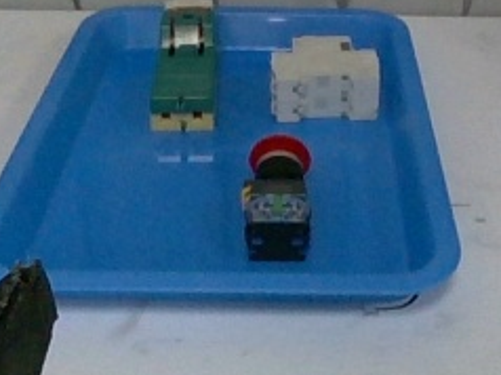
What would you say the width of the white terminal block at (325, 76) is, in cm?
7.6 centimetres wide.
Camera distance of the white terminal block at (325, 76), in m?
Depth: 0.595 metres.
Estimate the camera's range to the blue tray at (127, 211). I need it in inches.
20.7 inches from the camera.
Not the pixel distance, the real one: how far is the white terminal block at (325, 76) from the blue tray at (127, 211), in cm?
Estimated: 16.7 centimetres.
